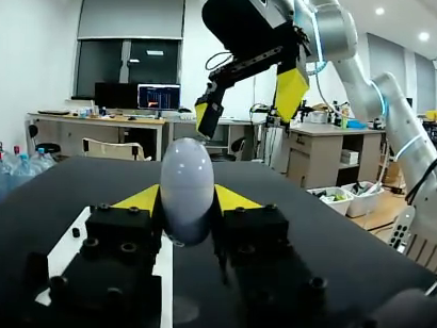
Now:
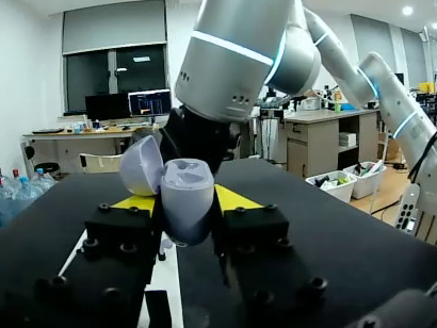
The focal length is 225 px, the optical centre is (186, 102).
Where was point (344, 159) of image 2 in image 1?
[344, 176]
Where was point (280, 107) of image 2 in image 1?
[287, 116]
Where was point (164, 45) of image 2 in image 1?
[180, 41]
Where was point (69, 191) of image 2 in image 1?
[68, 174]
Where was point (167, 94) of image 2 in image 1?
[177, 90]
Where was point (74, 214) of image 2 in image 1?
[70, 196]
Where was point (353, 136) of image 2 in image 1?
[355, 155]
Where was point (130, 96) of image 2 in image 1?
[140, 87]
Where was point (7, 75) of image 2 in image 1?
[20, 52]
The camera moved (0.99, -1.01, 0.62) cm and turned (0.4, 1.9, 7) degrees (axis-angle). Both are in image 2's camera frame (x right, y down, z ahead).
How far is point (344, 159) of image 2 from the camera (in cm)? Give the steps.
In image 1: (344, 176)
Lens distortion: too large to triangulate
Depth ≈ 181.2 cm
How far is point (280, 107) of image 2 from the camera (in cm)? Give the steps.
In image 1: (287, 116)
Lens distortion: too large to triangulate
Depth ≈ 202.1 cm
